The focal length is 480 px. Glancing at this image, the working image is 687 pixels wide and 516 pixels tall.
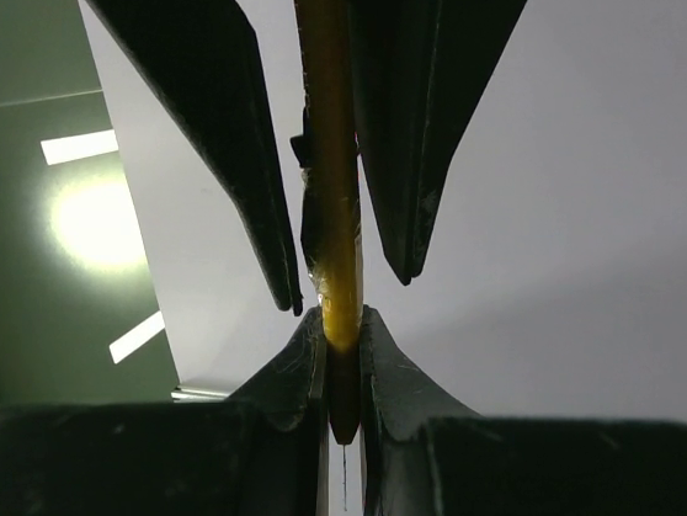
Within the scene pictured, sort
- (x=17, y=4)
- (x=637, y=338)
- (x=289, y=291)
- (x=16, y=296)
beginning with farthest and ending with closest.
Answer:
1. (x=16, y=296)
2. (x=17, y=4)
3. (x=637, y=338)
4. (x=289, y=291)

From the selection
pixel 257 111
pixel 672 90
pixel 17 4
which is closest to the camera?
pixel 257 111

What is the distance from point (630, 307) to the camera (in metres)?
0.626

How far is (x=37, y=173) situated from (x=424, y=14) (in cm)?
139.1

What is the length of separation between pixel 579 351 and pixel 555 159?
276 millimetres

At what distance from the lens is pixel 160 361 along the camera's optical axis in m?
1.314

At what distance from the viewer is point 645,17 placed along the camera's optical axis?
0.501 meters

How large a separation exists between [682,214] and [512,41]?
0.287 meters

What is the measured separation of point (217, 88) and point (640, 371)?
29.37 inches

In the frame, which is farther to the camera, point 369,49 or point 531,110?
point 531,110

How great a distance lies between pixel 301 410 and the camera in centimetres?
7.2

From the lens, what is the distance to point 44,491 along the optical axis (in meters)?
0.031

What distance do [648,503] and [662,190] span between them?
2.120ft

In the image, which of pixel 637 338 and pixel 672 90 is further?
pixel 637 338

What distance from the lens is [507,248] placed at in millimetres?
649

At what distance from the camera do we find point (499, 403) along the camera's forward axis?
0.750 meters

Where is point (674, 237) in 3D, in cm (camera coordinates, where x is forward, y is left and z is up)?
(57.5, -40.0, 2.5)

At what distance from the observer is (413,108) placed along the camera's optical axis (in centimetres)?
8.1

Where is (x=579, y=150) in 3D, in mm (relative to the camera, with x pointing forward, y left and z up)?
(573, -283, 129)

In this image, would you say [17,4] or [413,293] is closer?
[413,293]

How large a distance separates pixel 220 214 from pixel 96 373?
35.96 inches

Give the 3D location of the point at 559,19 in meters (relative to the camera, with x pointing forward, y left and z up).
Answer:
(0.527, -0.240, 0.265)

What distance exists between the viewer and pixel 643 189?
1.858 feet
